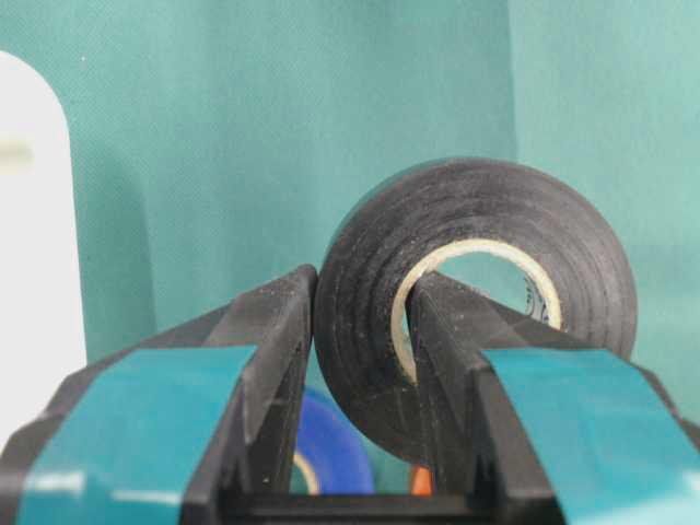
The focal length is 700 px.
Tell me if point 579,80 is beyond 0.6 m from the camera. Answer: nope
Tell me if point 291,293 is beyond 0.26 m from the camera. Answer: nope
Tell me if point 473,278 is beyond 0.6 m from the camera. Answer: nope
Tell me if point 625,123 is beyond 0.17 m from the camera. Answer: yep
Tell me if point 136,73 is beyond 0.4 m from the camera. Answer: nope
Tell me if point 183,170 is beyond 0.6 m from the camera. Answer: nope
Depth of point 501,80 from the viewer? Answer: approximately 0.260 m
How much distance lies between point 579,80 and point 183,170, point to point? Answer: approximately 0.152 m
